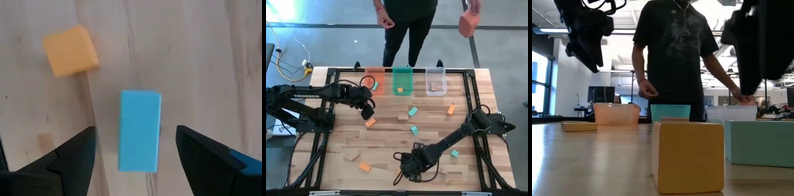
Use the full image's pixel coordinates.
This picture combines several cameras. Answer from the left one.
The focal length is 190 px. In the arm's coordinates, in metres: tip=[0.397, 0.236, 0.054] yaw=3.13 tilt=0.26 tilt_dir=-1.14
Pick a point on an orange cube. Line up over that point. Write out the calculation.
Orange cube: pixel (70, 51)
Going straight down, the gripper lands at: (139, 122)
Offset right in the image ≈ -0.050 m
Offset up in the image ≈ 0.050 m
Image right, in the arm's axes = (cos(yaw), sin(yaw)) = (cos(3.13), sin(3.13)) = (-1.000, 0.012)
Image up, in the arm's axes = (-sin(yaw), cos(yaw)) = (-0.012, -1.000)
Move = offset right × image right + offset up × image up = -0.050 × (-1.000, 0.012) + 0.050 × (-0.012, -1.000) = (0.049, -0.051) m
New position = tip + move = (0.397, 0.236) + (0.049, -0.051) = (0.446, 0.185) m
Distance to move = √(0.049² + (-0.051)²) = 0.071 m
Lined up before moving (within 0.02 m)? 0.071 ≥ 0.02, so no
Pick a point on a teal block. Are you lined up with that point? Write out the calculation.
Teal block: pixel (138, 131)
Going straight down, the gripper lands at: (139, 122)
Offset right in the image ≈ -0.001 m
Offset up in the image ≈ -0.007 m
Image right, in the arm's axes = (cos(yaw), sin(yaw)) = (cos(3.13), sin(3.13)) = (-1.000, 0.012)
Image up, in the arm's axes = (-sin(yaw), cos(yaw)) = (-0.012, -1.000)
Move = offset right × image right + offset up × image up = -0.001 × (-1.000, 0.012) + (-0.007) × (-0.012, -1.000) = (0.001, 0.007) m
New position = tip + move = (0.397, 0.236) + (0.001, 0.007) = (0.398, 0.243) m
Distance to move = √(0.001² + 0.007²) = 0.007 m
Lined up (within 0.02 m)? 0.007 < 0.02, so yes
